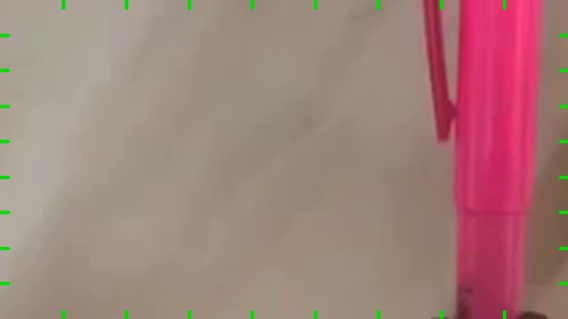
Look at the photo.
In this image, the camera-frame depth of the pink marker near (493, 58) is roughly 91 millimetres.
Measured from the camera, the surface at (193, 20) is 138 millimetres away.
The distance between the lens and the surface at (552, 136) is 122 millimetres.
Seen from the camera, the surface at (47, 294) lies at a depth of 157 millimetres.
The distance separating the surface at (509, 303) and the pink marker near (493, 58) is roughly 34 millimetres.
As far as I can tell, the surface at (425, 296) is 134 millimetres from the camera.
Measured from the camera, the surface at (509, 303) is 92 millimetres away.
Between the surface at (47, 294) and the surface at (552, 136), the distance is 112 millimetres.
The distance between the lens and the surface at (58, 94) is 148 millimetres.
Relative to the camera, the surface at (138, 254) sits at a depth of 149 millimetres.
